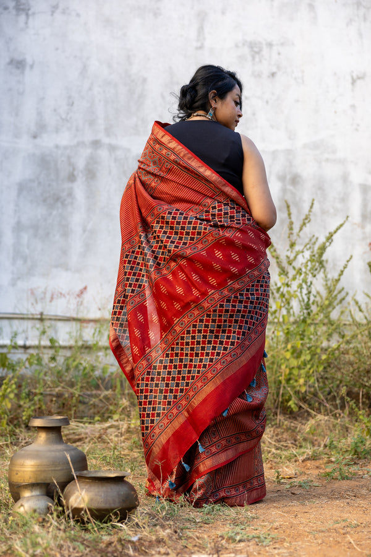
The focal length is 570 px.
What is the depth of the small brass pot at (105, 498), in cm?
216.2
